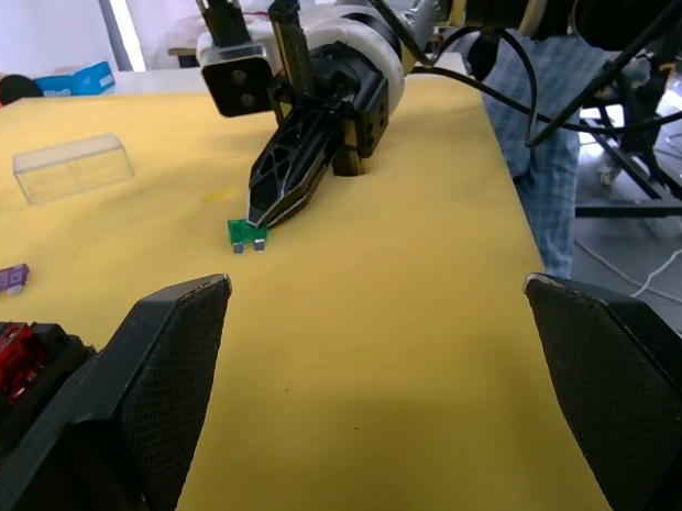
**Question:** which of point (x=365, y=396) and point (x=23, y=193) does the camera see from farther away
**Answer:** point (x=23, y=193)

**Question:** which of point (x=465, y=350) and point (x=88, y=196) does the camera see from farther away
**Answer:** point (x=88, y=196)

**Question:** depth of point (x=503, y=476)
(Unit: centimetres)
**Answer:** 10.0

**Question:** How far back from the lens is point (x=559, y=342) in centimetres?
**Answer:** 9.0

**Question:** Say the depth of point (x=18, y=355). (Unit: centimetres)
**Answer:** 10.9

**Question:** How long would a straight line from point (x=465, y=350) to point (x=88, y=196) be in centimetres?
**Answer:** 25.3

**Question:** Could you tell me how far apart point (x=559, y=342) and point (x=23, y=193) really are in centimetres?
**Answer:** 32.6

